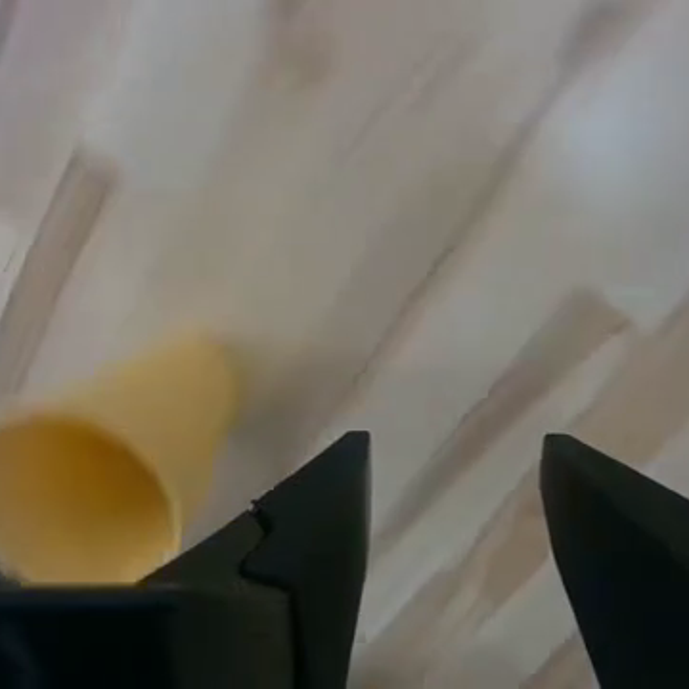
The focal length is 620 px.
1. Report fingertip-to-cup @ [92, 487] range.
21.2 centimeters
